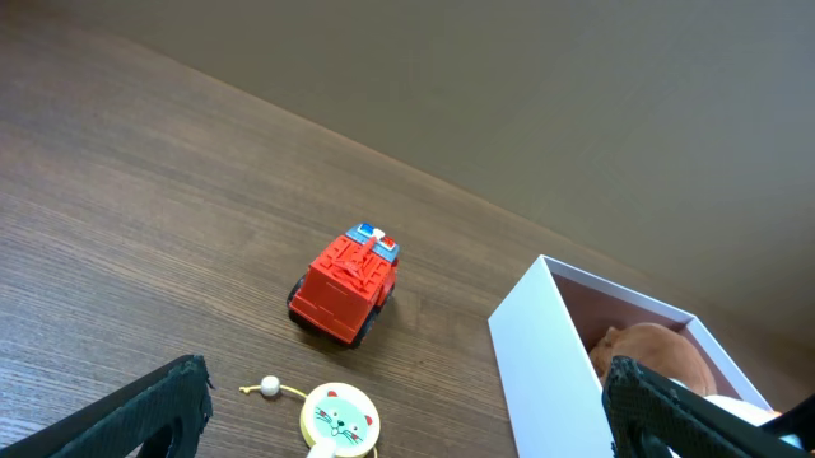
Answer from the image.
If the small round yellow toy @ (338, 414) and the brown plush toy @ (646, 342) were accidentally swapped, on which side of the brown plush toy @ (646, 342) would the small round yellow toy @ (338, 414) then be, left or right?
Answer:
Right
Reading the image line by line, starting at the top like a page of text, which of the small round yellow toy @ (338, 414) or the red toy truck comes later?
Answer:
The small round yellow toy
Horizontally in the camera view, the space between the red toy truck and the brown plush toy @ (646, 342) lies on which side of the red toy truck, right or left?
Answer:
Right
